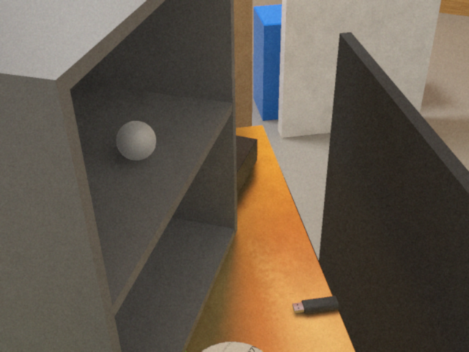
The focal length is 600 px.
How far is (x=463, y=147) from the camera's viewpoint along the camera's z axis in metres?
2.087

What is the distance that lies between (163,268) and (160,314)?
0.077 metres

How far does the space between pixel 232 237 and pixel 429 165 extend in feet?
0.897

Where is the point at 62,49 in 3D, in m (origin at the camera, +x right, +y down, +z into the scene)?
(-0.105, -0.077, 0.366)

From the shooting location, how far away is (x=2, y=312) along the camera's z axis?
18.95 inches

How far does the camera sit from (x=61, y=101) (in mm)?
342

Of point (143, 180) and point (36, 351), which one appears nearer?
point (36, 351)

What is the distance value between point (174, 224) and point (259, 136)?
0.276 meters

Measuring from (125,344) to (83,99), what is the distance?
11.43 inches

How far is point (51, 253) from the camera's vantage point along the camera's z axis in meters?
0.421

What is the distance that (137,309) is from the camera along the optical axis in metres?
0.710

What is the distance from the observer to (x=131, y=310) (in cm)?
71.0

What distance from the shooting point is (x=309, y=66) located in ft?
6.569

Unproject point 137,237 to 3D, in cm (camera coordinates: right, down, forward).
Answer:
(-8.4, 5.3, 52.0)

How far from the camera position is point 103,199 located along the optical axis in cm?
56.5

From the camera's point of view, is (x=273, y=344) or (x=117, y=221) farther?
(x=273, y=344)

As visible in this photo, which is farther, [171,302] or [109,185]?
[171,302]

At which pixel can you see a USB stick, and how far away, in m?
(316, 305), 0.716 m
